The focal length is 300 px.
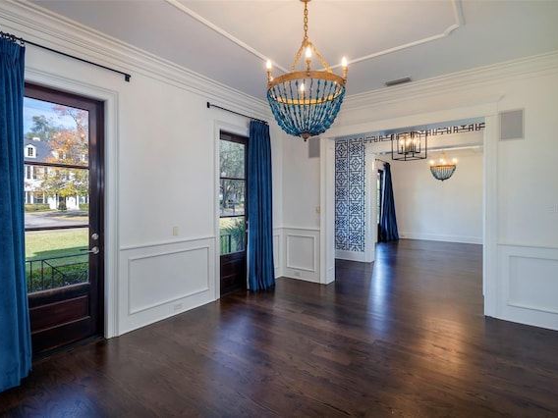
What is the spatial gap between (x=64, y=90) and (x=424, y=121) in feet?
13.9

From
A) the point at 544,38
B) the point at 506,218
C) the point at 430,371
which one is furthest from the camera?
the point at 506,218

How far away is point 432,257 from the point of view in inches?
295

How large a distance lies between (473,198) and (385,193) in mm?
2606

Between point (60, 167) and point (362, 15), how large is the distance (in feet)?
10.2

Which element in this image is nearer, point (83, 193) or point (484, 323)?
point (83, 193)

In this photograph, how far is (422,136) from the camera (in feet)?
23.9

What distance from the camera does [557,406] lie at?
7.13 ft

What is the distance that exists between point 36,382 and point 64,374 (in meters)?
0.18

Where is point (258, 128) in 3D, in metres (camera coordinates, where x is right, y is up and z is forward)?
(-0.33, 1.30, 4.85)

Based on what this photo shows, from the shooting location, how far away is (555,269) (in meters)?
3.51

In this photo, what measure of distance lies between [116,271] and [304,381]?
217cm

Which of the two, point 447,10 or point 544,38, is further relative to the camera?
point 544,38

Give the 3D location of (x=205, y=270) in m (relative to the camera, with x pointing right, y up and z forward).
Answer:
(-1.02, -0.85, 4.16)

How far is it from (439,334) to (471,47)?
3066mm

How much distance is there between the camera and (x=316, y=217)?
5292mm

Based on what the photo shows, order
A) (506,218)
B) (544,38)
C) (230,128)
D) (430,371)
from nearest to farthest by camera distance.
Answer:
1. (430,371)
2. (544,38)
3. (506,218)
4. (230,128)

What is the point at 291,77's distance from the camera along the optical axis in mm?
2048

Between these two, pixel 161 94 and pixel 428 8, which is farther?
pixel 161 94

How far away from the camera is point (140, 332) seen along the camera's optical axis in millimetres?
3251

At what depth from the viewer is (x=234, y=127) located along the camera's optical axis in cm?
453

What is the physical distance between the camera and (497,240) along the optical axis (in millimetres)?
3779

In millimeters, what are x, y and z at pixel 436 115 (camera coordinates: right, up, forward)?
(2083, 1245, 4069)
